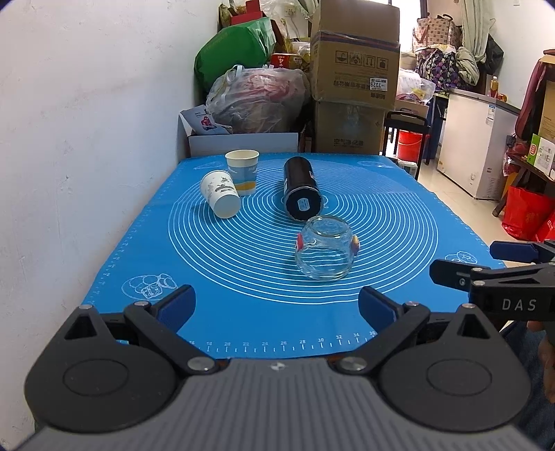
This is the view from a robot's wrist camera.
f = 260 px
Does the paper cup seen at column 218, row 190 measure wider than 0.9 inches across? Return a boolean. True
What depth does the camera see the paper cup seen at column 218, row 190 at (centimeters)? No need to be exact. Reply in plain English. Relative to the camera, the paper cup seen at column 218, row 190 sits at a depth of 43 centimeters.
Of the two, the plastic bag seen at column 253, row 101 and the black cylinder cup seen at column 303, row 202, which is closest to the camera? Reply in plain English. Of the plastic bag seen at column 253, row 101 and the black cylinder cup seen at column 303, row 202, the lower depth value goes to the black cylinder cup.
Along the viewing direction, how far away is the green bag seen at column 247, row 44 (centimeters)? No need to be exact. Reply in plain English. The distance between the lens and the green bag seen at column 247, row 44 is 74 centimeters.
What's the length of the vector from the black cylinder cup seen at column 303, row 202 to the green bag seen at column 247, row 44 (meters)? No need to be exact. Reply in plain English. The estimated distance from the green bag seen at column 247, row 44 to the black cylinder cup seen at column 303, row 202 is 0.69 meters.
